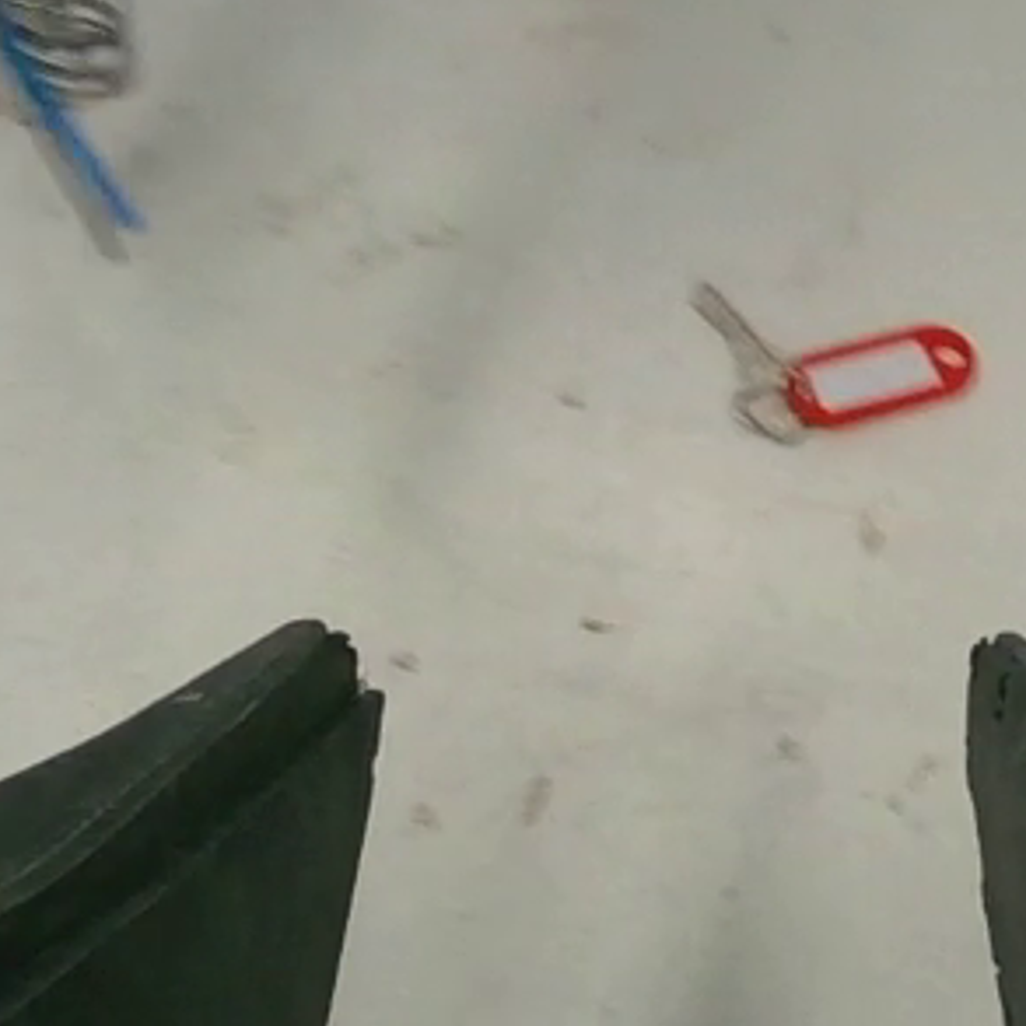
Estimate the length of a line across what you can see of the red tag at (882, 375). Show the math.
Actual size ~ 4.8 cm
Edge pixels: (788, 399), (971, 353)
Size in the image = sqrt((971 - 788)**2 + (399 - 353)**2) = 189 px
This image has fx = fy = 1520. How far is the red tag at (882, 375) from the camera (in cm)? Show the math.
Distance from the camera = focal length * actual size / size in the image = 1520 * 4.8 / 189 = 38.6 cm
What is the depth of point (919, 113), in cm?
42.0
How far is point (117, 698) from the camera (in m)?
0.34
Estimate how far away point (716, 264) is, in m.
0.39
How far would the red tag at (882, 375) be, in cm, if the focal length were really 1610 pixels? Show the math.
Distance from the camera = focal length * actual size / size in the image = 1610 * 4.8 / 189 = 40.9 cm
